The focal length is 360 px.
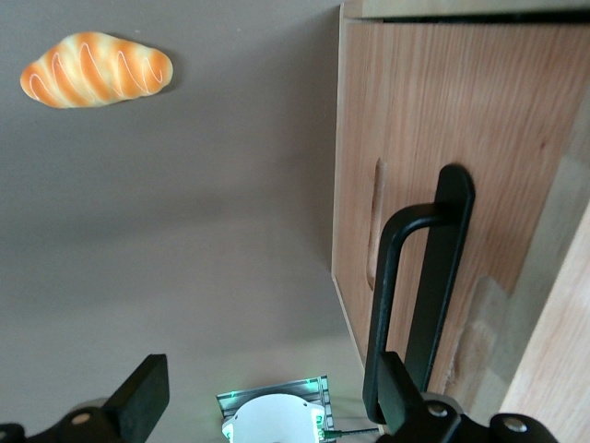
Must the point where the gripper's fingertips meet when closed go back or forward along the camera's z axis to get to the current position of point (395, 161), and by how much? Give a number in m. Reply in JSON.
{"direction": "forward", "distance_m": 0.084}

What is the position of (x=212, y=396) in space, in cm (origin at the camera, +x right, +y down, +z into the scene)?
(-14.9, 29.5, 62.1)

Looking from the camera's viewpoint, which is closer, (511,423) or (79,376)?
(511,423)

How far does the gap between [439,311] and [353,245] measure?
197mm

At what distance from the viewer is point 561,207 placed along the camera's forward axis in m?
0.107

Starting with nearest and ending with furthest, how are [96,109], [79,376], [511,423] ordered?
[511,423], [96,109], [79,376]

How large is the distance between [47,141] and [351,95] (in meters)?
0.326

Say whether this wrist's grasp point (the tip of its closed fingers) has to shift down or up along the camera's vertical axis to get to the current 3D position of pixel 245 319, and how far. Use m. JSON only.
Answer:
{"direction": "down", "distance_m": 0.087}

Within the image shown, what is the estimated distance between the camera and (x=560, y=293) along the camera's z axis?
115mm

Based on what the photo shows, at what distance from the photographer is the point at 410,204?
0.228m

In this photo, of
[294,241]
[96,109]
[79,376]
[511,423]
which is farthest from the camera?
[79,376]

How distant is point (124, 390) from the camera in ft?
0.387

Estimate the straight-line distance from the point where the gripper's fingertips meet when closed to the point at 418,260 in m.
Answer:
0.110

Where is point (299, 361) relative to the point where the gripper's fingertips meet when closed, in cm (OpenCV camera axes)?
(1.4, 17.3, 43.6)

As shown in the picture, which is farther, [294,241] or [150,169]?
[294,241]

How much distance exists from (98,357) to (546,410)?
0.582m

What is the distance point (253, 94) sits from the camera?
384 millimetres

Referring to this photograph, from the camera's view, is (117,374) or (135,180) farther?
(117,374)

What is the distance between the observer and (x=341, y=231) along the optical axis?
1.442 ft

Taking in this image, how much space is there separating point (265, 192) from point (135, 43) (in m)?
0.202

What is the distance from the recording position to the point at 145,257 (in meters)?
0.467

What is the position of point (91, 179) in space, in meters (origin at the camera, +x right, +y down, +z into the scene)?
(-0.237, -0.054, 0.408)

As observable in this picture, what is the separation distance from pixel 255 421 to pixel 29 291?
0.393 meters

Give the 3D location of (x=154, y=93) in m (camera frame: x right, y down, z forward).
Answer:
(-0.144, -0.133, 0.356)

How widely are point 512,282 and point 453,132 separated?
0.076 meters

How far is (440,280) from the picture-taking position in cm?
18.8

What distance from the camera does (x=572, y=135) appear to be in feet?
0.334
